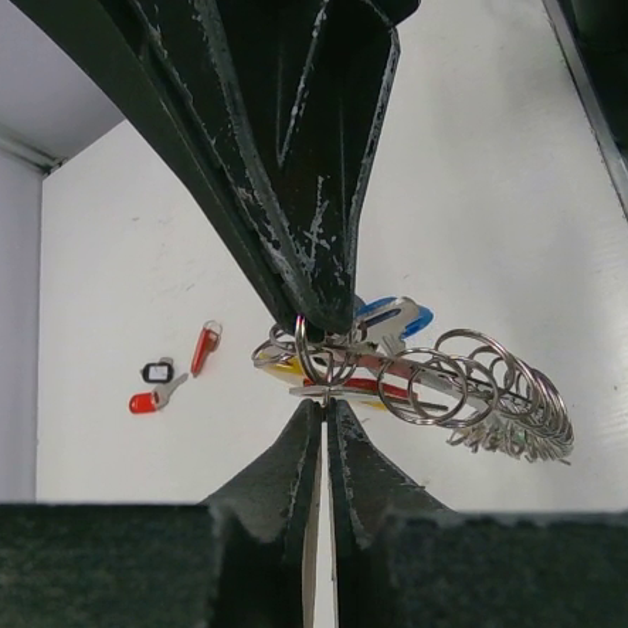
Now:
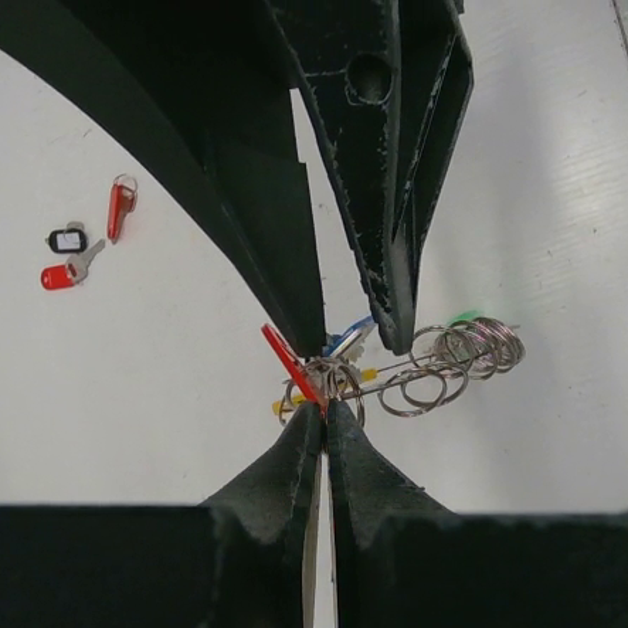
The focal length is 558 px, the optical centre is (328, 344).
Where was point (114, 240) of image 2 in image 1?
[195, 374]
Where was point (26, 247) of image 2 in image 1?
[122, 380]
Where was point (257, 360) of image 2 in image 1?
hidden
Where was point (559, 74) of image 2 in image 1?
[578, 255]
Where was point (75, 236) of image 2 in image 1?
[164, 368]
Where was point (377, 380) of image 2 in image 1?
hidden
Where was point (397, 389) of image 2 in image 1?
hidden
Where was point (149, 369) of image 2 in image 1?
[204, 492]
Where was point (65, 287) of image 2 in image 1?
[148, 411]
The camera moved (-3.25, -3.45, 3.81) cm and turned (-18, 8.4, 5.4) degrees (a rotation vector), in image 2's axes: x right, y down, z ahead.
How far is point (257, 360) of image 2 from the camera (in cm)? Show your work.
Match in image 1: hidden, so can't triangulate
Depth by eye ≈ 45.2 cm
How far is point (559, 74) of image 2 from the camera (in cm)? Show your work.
Match in image 1: (578, 255)
Lens distortion: small
Without the rotation = (578, 255) rotated by (18, -8.4, -5.4) degrees = (488, 48)
Shift in x = 488 - 559 = -71 px
Pixels from centre = 488 - 328 = 160 px
Depth = (focal length * move right - pixels from centre * move ahead) / shift = (558 * (-3.25) - 160 * 3.81) / (-71) = (-1813.5 - 609.6) / (-71) = -2423.1 / (-71) = 34.1 cm
